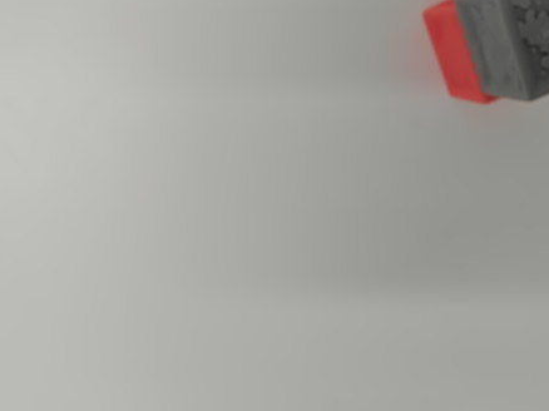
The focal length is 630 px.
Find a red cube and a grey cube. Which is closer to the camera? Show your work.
Red cube: at (454, 48), depth ≈ 35.4 cm
Grey cube: at (537, 25), depth ≈ 28.6 cm
Depths: 28.6 < 35.4
Closer to the camera: grey cube
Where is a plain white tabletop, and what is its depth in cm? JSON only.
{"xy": [173, 238], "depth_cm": 43.0}
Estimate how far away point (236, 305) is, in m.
0.445
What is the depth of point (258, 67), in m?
0.393
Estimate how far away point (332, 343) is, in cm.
45.4
